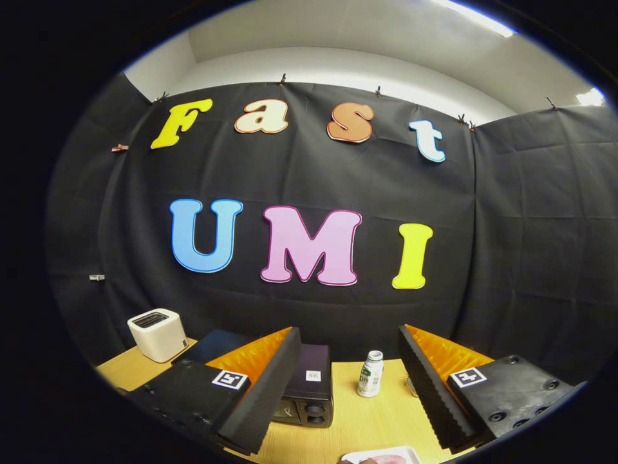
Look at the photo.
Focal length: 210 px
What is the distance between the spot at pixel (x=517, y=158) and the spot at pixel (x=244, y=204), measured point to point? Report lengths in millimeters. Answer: approx. 1282mm
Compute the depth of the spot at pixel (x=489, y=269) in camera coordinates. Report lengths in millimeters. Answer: approx. 692mm
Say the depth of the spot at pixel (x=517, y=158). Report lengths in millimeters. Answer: approx. 575mm
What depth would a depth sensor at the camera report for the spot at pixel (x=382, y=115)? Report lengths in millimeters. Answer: approx. 814mm
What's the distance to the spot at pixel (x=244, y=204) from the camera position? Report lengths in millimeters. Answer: approx. 781mm
